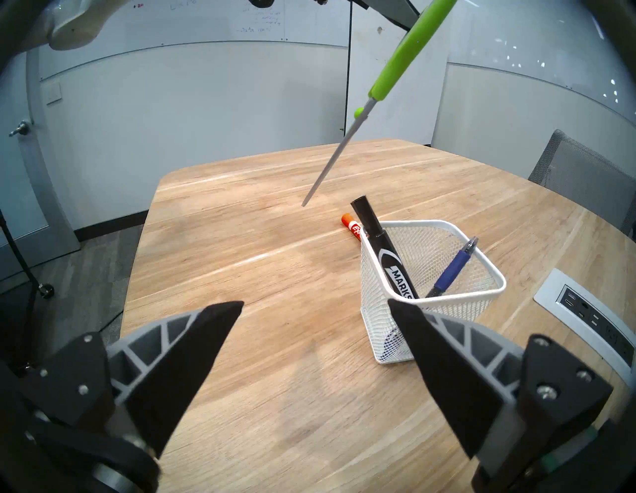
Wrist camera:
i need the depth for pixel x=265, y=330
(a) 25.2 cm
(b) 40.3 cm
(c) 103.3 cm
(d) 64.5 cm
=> (a)
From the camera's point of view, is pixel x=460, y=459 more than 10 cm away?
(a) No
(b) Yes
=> (b)
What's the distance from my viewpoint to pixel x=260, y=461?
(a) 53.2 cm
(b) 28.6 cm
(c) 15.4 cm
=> (c)
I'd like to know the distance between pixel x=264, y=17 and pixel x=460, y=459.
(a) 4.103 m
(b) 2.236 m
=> (b)
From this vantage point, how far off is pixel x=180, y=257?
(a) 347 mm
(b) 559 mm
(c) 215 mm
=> (a)
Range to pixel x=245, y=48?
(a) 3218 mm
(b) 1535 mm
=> (b)
